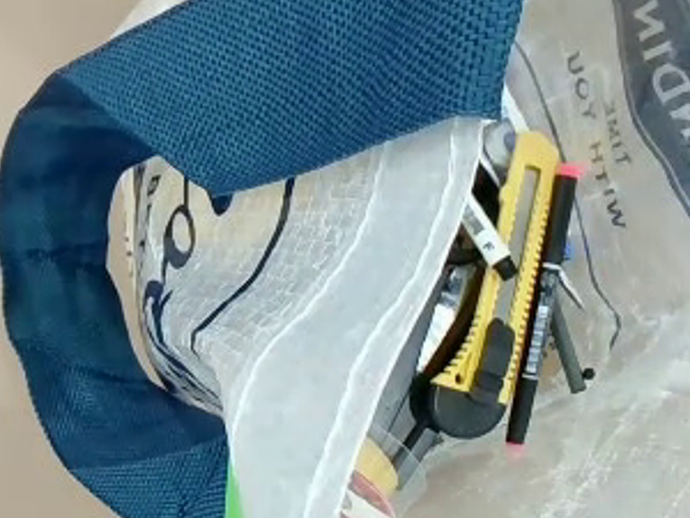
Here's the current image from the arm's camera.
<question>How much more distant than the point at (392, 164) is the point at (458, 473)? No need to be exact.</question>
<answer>234 mm</answer>
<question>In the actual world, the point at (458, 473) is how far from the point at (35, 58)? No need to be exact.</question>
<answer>270 mm</answer>
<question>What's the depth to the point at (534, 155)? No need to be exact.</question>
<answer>355 mm</answer>
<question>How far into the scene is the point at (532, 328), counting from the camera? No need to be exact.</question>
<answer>351 mm</answer>
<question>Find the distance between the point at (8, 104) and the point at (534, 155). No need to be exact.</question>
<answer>238 mm</answer>
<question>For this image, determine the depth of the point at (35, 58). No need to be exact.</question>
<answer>361 mm</answer>
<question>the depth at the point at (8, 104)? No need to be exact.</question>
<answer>356 mm</answer>
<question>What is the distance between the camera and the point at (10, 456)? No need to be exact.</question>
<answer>345 mm</answer>
